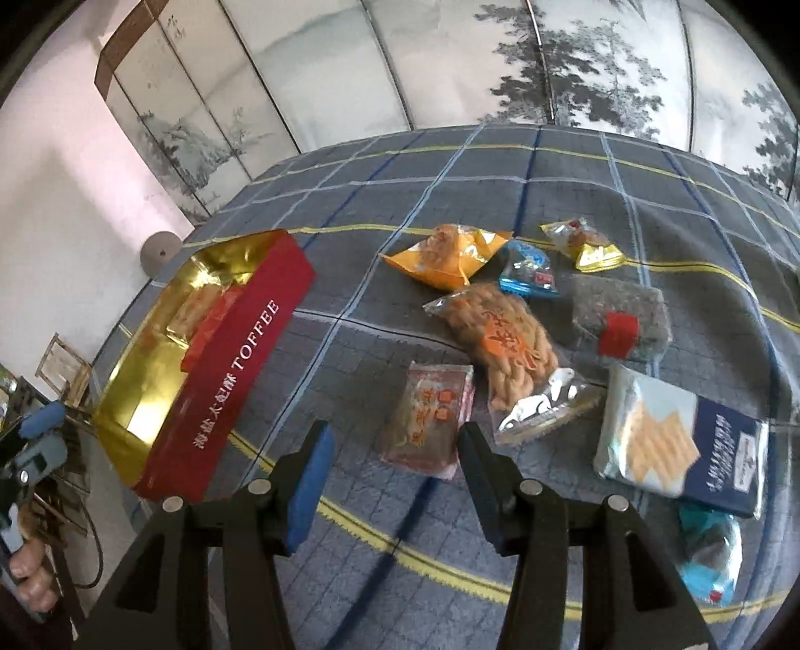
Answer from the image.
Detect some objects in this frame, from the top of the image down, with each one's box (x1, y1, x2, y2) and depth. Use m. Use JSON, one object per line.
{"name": "yellow candy packet", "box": [541, 218, 626, 272], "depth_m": 0.161}
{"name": "yellow candy packet", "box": [382, 224, 512, 292], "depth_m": 0.179}
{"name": "blue white cracker packet", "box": [499, 239, 559, 298], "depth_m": 0.167}
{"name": "gray wrapped snack", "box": [572, 276, 672, 362], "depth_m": 0.124}
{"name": "twisted dough snack bag", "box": [424, 284, 558, 411], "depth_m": 0.146}
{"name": "red candy packet", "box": [180, 284, 245, 373], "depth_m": 0.244}
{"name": "red candy packet", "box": [380, 362, 474, 480], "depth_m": 0.127}

